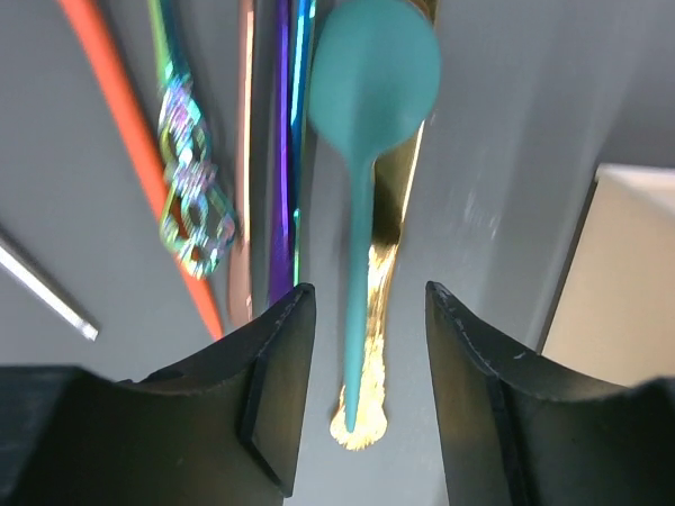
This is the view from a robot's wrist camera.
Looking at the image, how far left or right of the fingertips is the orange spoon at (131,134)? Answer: Left: 2.9 inches
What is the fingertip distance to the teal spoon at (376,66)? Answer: Approx. 2.8 inches
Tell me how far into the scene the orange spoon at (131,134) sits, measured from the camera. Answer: Approx. 5.4 inches
